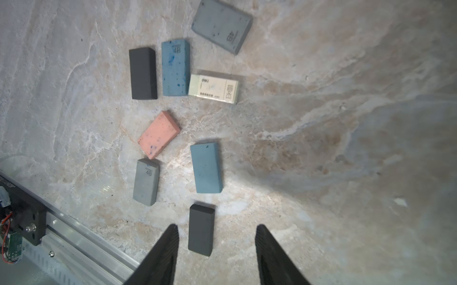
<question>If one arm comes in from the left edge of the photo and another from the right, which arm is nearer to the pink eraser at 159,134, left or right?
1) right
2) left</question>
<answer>2) left</answer>
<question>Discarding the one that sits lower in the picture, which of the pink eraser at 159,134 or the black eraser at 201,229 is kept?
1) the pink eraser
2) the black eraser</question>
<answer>1) the pink eraser</answer>
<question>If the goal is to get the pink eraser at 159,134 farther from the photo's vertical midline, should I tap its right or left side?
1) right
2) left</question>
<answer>1) right</answer>
